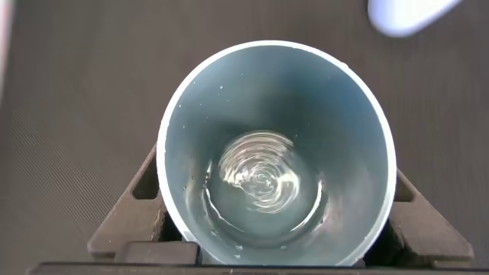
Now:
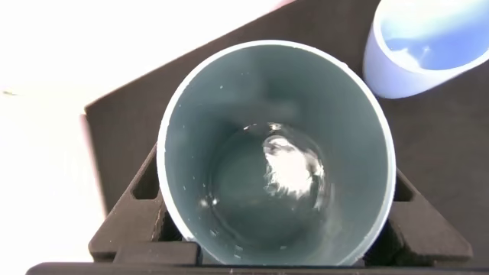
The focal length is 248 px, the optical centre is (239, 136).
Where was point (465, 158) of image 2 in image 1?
[450, 105]
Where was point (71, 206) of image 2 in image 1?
out of view
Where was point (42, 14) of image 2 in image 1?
out of view
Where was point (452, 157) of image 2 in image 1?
[438, 102]
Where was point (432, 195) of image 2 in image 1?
[411, 137]
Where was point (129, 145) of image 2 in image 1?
[63, 21]
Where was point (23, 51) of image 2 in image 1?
out of view
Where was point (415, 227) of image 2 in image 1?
on the gripper
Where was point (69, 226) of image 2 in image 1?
out of view
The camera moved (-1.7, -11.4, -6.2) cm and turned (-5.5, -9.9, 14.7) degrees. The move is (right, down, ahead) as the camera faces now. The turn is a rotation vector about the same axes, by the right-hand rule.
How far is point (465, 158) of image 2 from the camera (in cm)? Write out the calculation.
Match in image 1: (450, 105)
Lens distortion: small
Corrected for the turn = (450, 105) rotated by (5.5, 9.9, -14.7) degrees = (523, 1)
Parallax in y = 1 - 158 = -157 px
Pixels from centre = 1 - 136 = -135 px
Depth = (focal length * move down - pixels from centre * move ahead) / parallax = (248 * (-11.4) - (-135) * (-6.2)) / (-157) = (-2827.2 - 837) / (-157) = -3664.2 / (-157) = 23.3 cm
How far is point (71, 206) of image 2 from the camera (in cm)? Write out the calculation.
Match in image 1: out of view, so can't triangulate
Estimated depth: about 30.6 cm
